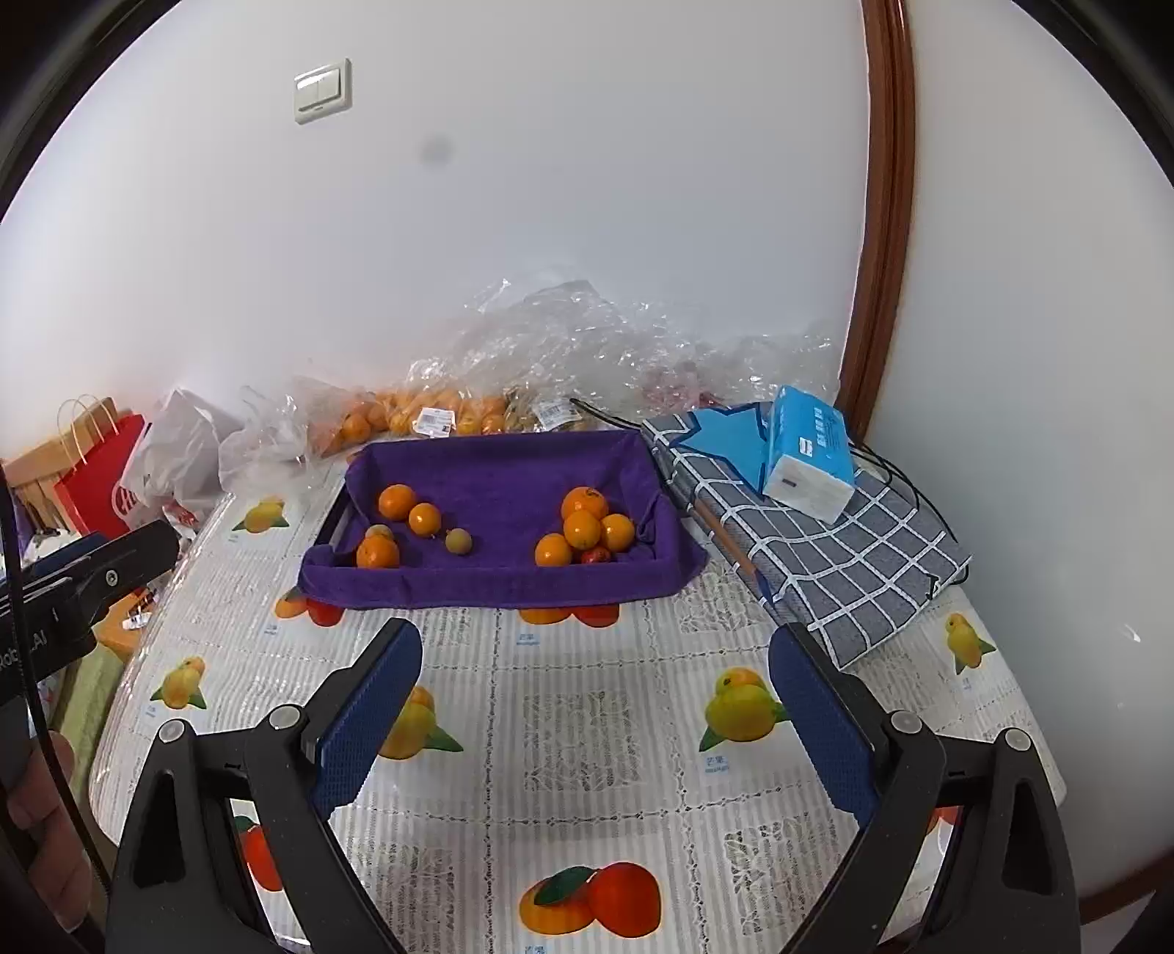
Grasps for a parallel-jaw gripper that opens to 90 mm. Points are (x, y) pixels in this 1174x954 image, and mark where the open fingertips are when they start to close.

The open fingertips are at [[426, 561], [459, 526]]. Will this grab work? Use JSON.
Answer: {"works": false, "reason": "slips"}

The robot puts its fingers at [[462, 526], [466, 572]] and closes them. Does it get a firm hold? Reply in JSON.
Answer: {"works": true}

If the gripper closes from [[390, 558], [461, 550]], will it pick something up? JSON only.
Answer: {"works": false, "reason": "misses"}

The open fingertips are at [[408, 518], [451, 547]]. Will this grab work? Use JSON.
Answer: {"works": false, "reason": "blocked"}

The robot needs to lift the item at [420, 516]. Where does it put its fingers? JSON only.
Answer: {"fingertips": [[404, 539], [453, 522]]}

